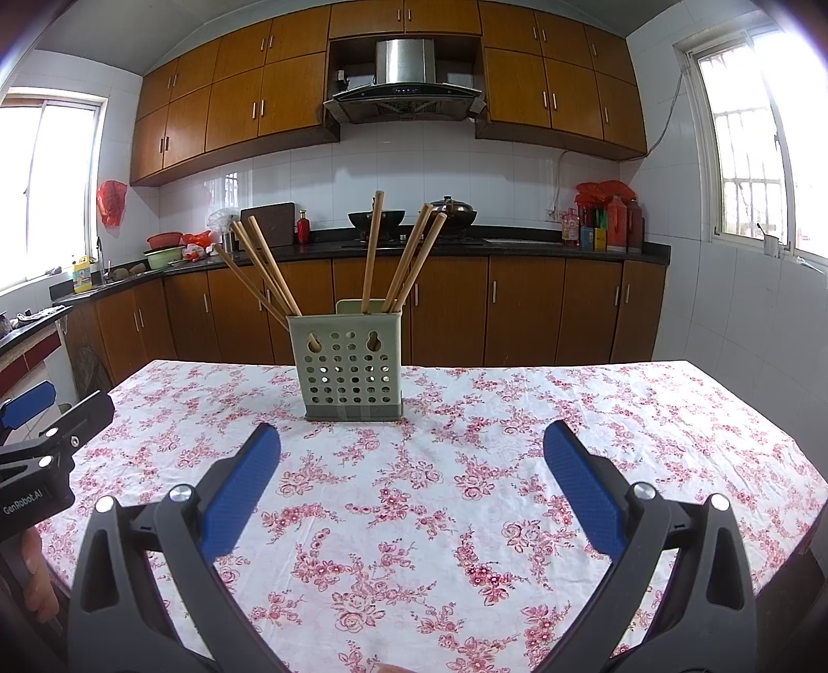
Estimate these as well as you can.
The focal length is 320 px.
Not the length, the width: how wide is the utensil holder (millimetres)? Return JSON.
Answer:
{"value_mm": 124}
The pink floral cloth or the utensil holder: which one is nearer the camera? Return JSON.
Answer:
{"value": "pink floral cloth"}
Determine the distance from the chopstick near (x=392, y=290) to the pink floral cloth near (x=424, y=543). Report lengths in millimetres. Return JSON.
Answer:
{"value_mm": 238}
